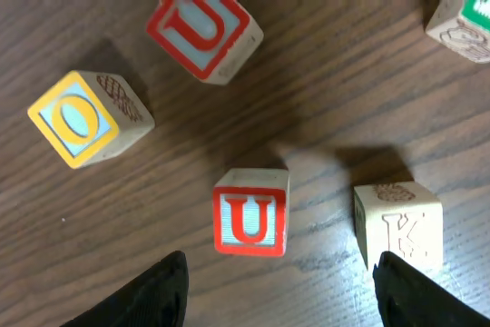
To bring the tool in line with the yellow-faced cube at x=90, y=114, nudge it left.
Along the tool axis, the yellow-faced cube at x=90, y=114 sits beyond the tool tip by four centimetres.
